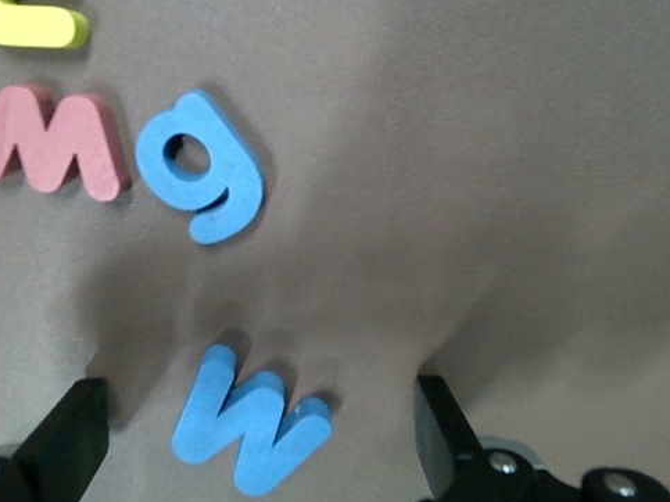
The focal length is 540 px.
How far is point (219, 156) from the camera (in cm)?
12.3
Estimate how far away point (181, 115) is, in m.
0.121
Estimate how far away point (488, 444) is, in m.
0.148
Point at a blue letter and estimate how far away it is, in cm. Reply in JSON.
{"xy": [225, 194], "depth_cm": 12.9}
